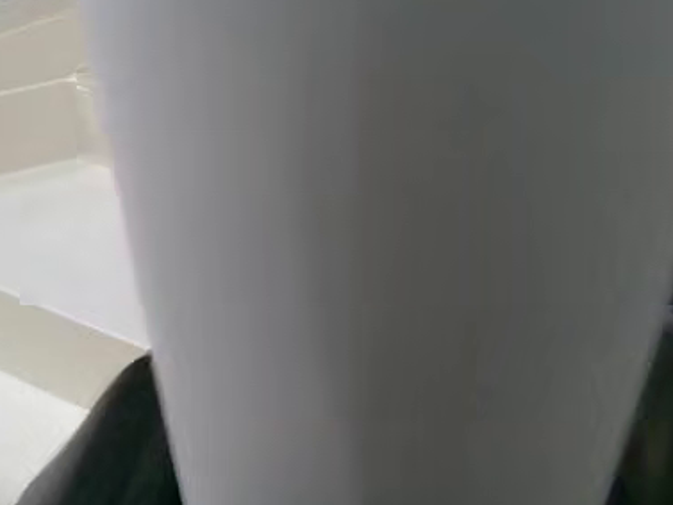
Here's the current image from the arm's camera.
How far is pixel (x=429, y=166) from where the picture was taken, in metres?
0.046m
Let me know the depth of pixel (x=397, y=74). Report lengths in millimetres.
44mm
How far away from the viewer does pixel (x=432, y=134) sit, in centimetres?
4.5cm
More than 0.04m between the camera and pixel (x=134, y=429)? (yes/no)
yes
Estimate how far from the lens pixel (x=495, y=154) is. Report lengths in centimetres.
4.6cm
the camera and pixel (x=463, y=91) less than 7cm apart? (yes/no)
yes
